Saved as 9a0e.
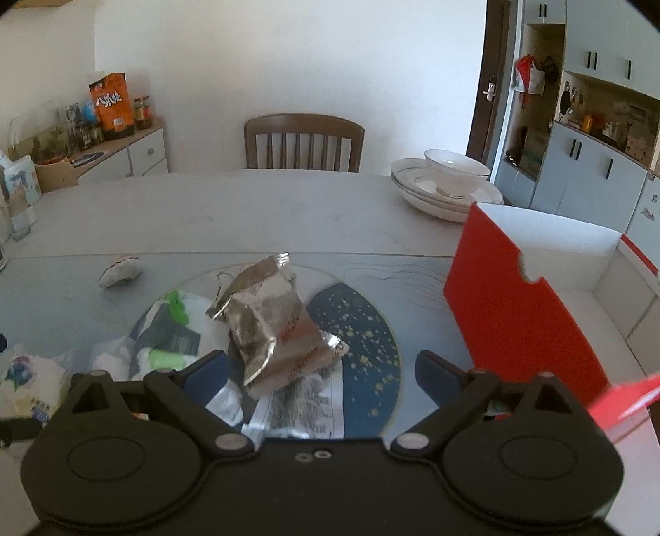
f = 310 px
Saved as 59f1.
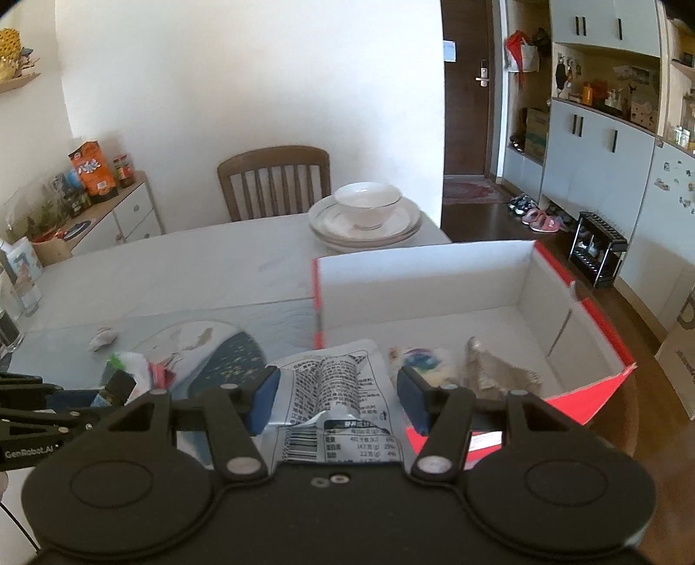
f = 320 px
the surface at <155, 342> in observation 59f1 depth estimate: 42.5 cm.
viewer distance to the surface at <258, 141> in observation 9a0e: 110.3 cm.
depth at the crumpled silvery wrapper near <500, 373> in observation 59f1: 29.5 cm.
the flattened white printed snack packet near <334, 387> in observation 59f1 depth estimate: 14.2 cm.
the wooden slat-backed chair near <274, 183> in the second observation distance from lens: 124.3 cm.
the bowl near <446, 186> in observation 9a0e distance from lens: 44.8 cm.
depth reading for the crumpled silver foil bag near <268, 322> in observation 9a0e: 19.7 cm.
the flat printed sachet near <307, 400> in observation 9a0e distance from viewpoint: 19.7 cm.
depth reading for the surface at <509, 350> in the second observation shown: 35.7 cm.
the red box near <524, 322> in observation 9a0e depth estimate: 18.2 cm.
